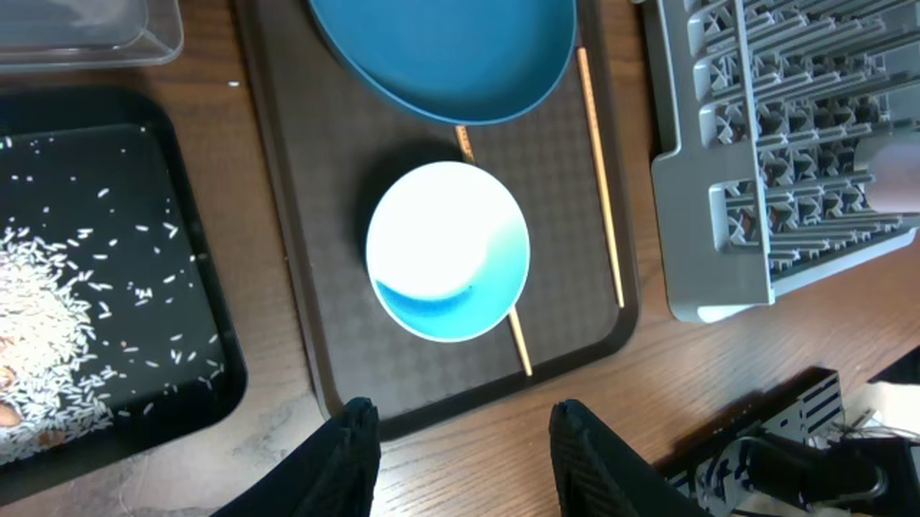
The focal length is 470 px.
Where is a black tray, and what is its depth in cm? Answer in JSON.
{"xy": [91, 134], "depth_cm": 26.0}
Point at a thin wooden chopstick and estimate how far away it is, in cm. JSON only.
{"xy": [467, 152], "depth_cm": 37.0}
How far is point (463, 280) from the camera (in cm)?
36.3
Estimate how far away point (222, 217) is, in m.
0.293
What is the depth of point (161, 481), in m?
0.279
